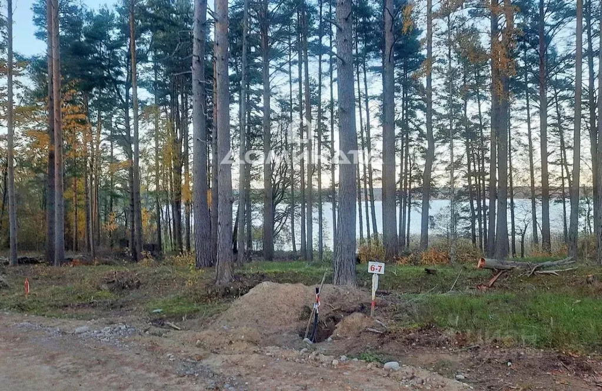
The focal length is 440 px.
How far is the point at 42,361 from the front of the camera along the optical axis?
5555 mm

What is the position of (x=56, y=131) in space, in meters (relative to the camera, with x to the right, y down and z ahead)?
(-9.18, -2.40, 16.45)

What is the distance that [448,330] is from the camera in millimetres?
6281

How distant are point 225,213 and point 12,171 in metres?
10.9

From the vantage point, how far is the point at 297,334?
7.29 metres

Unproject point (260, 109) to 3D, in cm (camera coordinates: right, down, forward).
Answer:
(-203, -437, 2217)

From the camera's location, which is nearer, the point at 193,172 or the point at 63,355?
the point at 63,355

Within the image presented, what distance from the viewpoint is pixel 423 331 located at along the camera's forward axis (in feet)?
21.1

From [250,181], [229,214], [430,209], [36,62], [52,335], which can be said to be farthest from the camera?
[430,209]

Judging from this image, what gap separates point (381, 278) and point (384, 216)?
5210mm

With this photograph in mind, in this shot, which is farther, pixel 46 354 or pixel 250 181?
pixel 250 181

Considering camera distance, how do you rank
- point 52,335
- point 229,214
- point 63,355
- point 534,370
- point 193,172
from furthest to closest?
point 193,172 > point 229,214 > point 52,335 > point 63,355 > point 534,370

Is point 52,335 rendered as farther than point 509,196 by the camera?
No

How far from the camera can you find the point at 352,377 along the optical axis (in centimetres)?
486

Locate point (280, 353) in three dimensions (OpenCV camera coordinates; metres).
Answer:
(-0.28, 2.11, 5.86)

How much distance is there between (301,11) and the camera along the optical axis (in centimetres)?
1992

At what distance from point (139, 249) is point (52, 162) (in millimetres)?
4959

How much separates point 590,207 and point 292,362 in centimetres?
3070

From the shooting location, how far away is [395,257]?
52.5 feet

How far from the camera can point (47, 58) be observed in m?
19.2

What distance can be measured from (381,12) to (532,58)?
6.95 metres

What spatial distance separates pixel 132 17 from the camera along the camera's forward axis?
63.7 ft

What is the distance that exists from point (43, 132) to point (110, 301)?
11.1 metres
